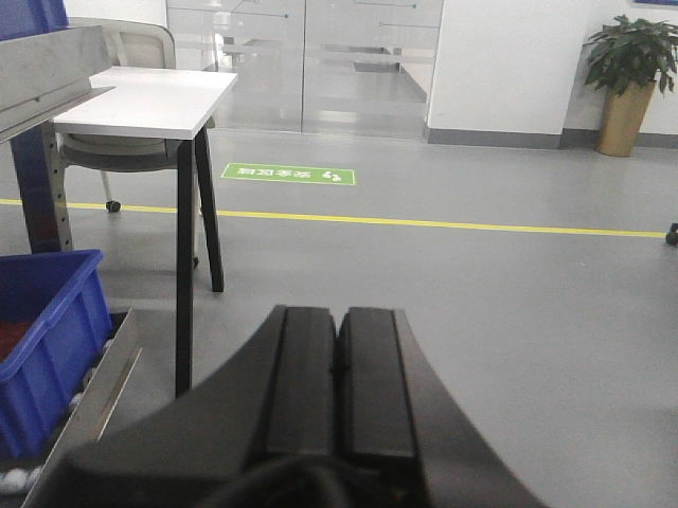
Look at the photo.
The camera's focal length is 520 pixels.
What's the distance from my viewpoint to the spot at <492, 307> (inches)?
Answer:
~73.7 inches
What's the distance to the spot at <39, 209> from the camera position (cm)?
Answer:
~103.2 centimetres
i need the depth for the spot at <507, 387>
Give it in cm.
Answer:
~149.3 centimetres
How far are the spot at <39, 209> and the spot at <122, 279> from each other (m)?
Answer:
~0.935 metres
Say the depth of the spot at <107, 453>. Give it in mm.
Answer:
~64 millimetres
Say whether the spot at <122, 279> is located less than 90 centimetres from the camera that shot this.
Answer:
No
